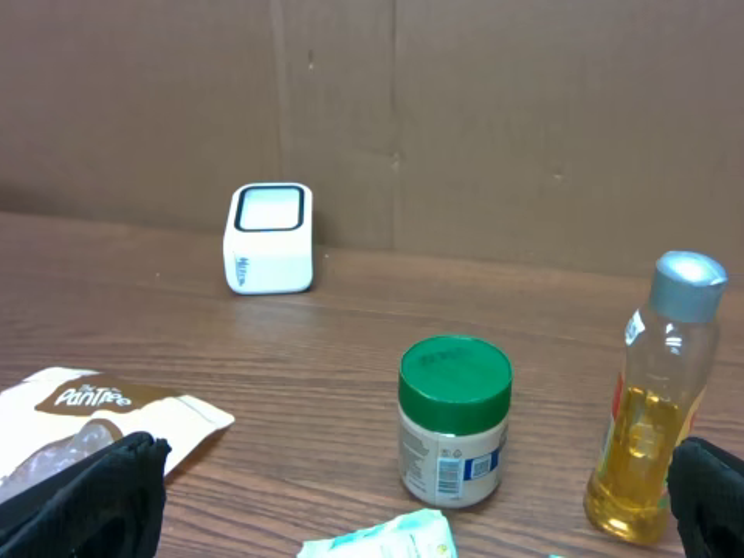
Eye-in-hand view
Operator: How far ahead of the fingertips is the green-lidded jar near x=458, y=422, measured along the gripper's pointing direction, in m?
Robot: Approx. 0.14 m.
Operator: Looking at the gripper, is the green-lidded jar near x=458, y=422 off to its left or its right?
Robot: For the green-lidded jar near x=458, y=422, it's right.
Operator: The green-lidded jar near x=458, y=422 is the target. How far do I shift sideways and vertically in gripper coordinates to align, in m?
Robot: Move the gripper 0.01 m right and 0.11 m down.
